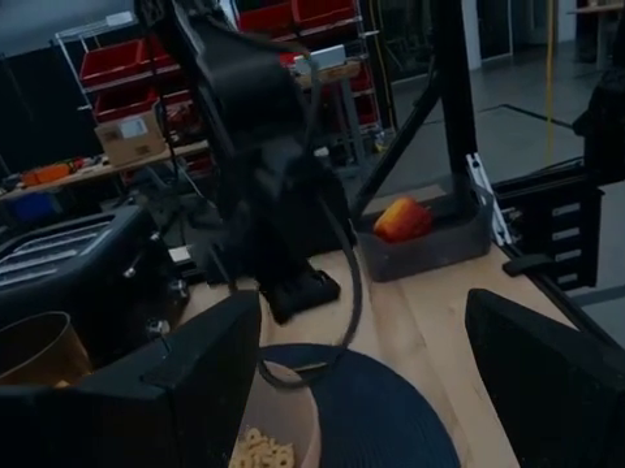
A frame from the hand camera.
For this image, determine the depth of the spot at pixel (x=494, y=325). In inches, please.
3.6 in
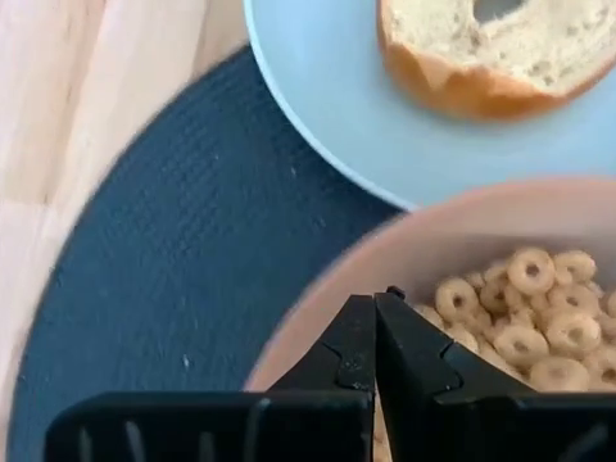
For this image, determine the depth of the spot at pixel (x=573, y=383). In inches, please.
4.0 in
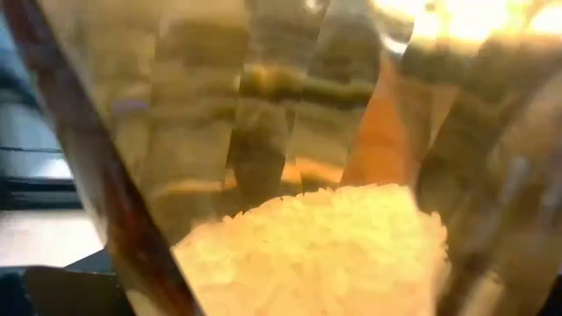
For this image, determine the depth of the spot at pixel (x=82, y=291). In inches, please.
1.8 in
